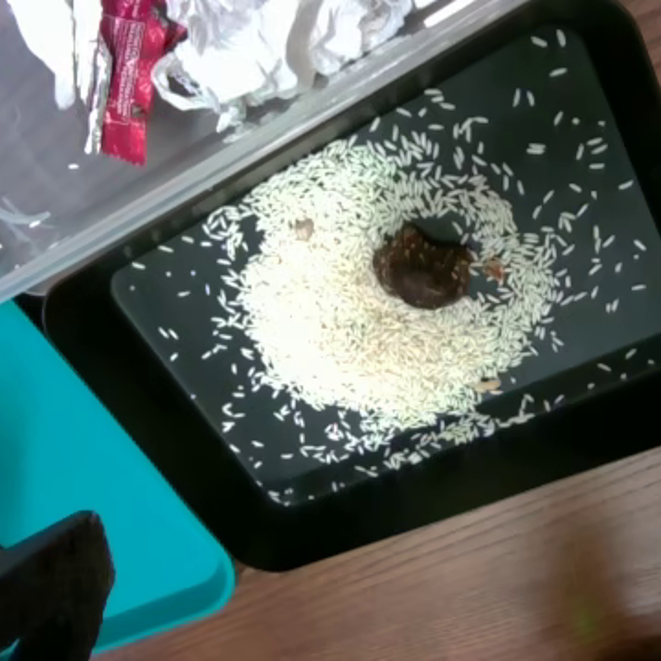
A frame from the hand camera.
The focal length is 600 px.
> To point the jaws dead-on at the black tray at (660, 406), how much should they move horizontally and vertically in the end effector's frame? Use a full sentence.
The sideways and vertical offset from the gripper's axis to the black tray at (660, 406) is 0.125 meters to the right and 0.078 meters down.
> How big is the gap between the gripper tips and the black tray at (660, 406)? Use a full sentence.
Distance from the claw tips to the black tray at (660, 406) is estimated at 0.224 meters.
